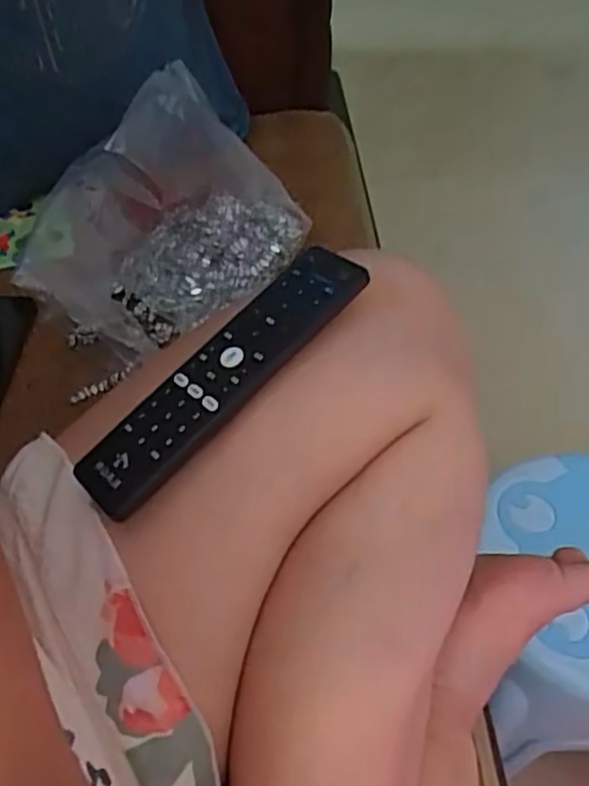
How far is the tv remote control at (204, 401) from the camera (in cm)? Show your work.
Edge pixels: (93, 499), (345, 258)
Real size parallel to the image plane ≈ 16.7 cm
Size in the image = √((345 − 93)² + (499 − 258)²) = 349 px
Focal length ≈ 730 px
Depth = focal length × real size / size in the image = 730 × 16.7 / 349 = 34.9 cm
